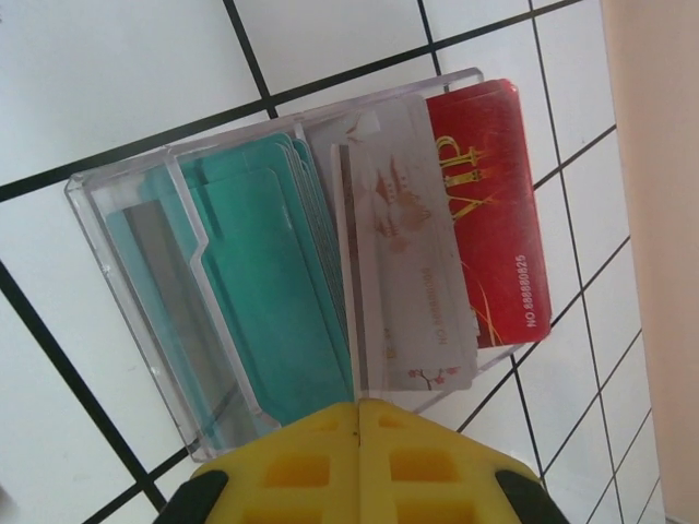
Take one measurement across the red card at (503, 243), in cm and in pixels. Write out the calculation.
Physical size ≈ 8.9 cm
Edges: (470, 86), (524, 341)
Size in the image = √((524 − 470)² + (341 − 86)²) = 261 px
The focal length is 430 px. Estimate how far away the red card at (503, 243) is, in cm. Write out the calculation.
Depth = focal length × physical size / size in the image = 430 × 8.9 / 261 = 14.7 cm
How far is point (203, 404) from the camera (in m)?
0.142
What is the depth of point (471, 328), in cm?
14.0
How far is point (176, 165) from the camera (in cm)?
10.9
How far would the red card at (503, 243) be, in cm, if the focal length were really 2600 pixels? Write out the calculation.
Depth = focal length × physical size / size in the image = 2600 × 8.9 / 261 = 88.7 cm
